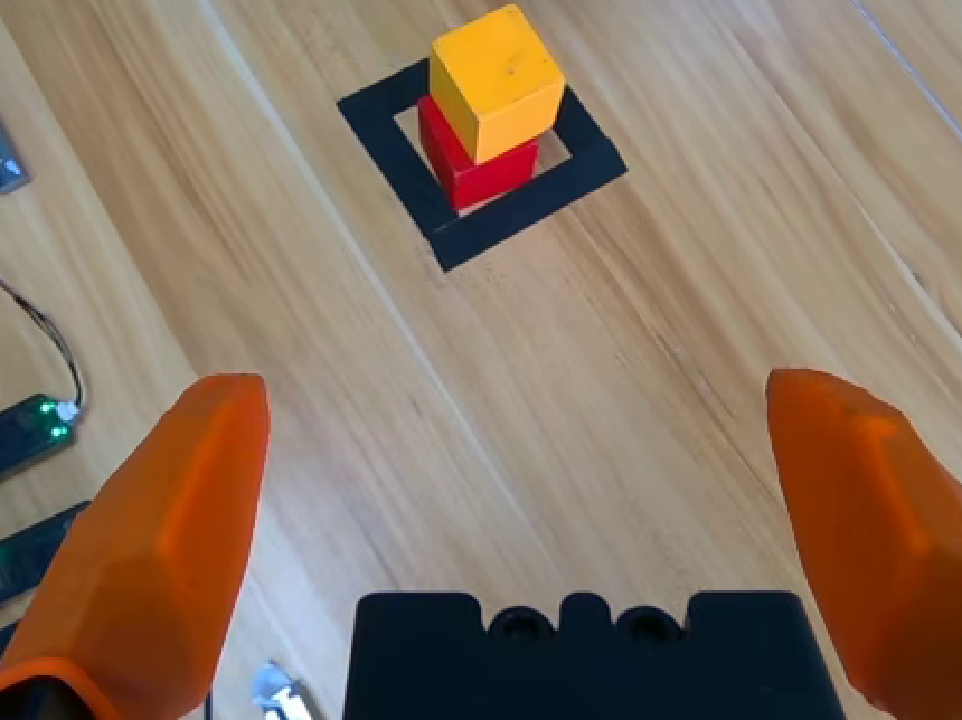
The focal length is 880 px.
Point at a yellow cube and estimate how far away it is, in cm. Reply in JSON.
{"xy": [497, 83], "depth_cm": 34.1}
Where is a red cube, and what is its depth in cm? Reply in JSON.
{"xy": [468, 184], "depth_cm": 39.2}
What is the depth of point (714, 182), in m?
0.421
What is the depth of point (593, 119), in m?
0.427
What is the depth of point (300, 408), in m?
0.387
